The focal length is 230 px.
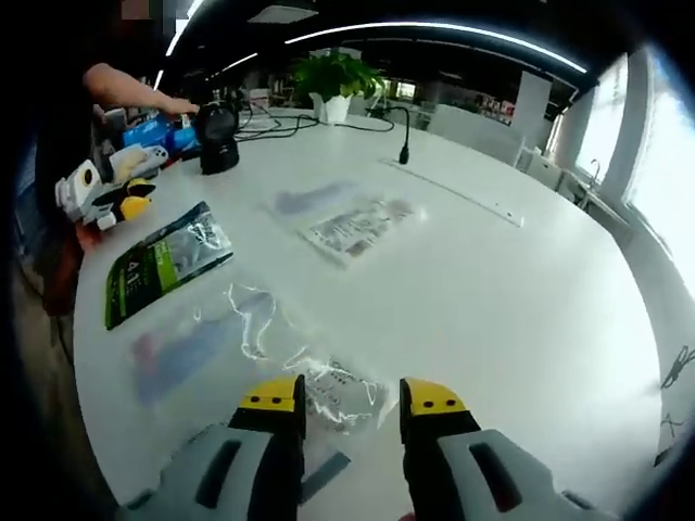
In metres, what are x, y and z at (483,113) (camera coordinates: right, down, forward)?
(2.582, -3.260, 3.519)

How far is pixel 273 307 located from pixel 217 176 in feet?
1.06

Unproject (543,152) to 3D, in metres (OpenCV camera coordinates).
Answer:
(3.746, -2.380, 3.154)

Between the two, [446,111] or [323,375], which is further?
[446,111]

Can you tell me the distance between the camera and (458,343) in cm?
14.6

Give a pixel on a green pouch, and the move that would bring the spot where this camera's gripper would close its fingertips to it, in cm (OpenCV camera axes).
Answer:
(163, 264), offset (-19.8, -5.9, 3.1)

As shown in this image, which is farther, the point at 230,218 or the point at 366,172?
the point at 366,172

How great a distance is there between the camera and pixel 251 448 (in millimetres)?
47

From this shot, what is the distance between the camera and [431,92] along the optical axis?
379.3 cm

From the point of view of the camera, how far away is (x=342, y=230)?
23.2 cm

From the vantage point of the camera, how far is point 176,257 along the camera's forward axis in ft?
0.55

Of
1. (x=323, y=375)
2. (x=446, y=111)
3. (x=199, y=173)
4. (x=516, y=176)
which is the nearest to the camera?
(x=323, y=375)

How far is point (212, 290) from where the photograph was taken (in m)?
0.16

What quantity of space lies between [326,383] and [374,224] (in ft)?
0.56

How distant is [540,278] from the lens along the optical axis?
0.21m

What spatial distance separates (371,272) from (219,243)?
144 millimetres

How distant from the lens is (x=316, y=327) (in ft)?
0.48

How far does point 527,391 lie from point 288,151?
1.780 ft
